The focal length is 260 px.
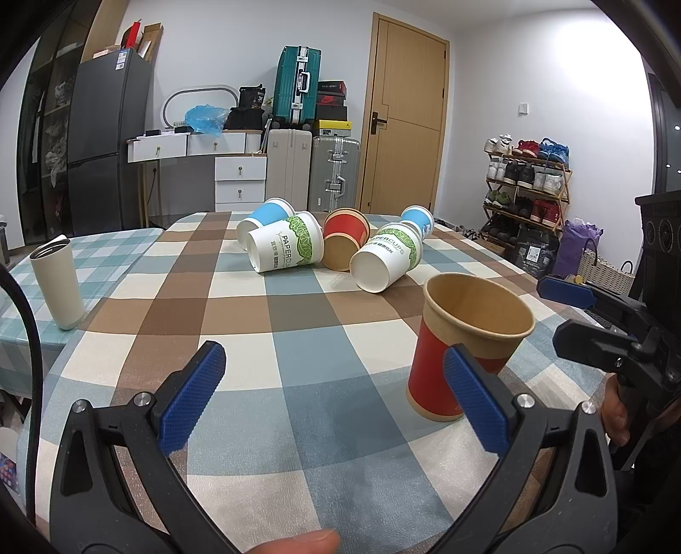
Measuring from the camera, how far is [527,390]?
0.165 m

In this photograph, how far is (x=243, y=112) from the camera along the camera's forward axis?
146.7 centimetres

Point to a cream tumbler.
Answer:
[57, 285]

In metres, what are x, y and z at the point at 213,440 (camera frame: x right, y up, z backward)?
(-0.072, -0.102, -0.120)

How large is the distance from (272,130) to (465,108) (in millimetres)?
2172

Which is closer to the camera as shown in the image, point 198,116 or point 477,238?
point 198,116

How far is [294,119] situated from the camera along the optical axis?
5.220 ft

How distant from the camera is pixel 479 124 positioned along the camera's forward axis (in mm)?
2090

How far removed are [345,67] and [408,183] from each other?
1397 mm

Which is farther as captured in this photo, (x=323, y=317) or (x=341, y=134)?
(x=341, y=134)

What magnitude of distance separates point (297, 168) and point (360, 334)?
167.2 cm

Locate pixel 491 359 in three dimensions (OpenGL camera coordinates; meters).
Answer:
(0.083, -0.047, -0.115)

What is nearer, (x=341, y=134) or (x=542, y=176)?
(x=542, y=176)

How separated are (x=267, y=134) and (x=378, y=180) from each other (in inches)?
51.88

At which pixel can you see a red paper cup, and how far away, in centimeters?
[434, 359], 13.4 centimeters

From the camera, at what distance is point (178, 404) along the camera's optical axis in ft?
0.224

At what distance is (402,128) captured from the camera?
7.815ft

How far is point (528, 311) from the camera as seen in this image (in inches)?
5.04

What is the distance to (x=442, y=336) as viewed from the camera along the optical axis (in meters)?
0.125
